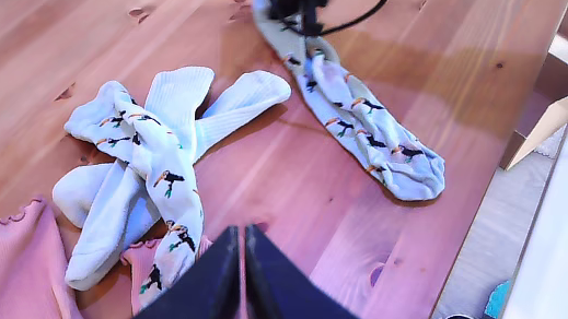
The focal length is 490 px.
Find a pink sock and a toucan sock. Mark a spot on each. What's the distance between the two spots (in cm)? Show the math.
Pink sock: pixel (32, 302), depth ≈ 39.0 cm
Toucan sock: pixel (389, 152), depth ≈ 41.6 cm
Gap in the image plane ≈ 31.1 cm
Depth gap = 41.6 - 39.0 = 2.6 cm
Total distance = √(gap in the image plane² + depth gap²) = √(31.1² + 2.6²) = 31.2 cm
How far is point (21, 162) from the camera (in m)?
0.484
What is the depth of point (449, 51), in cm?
51.3
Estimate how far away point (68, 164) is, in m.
0.477
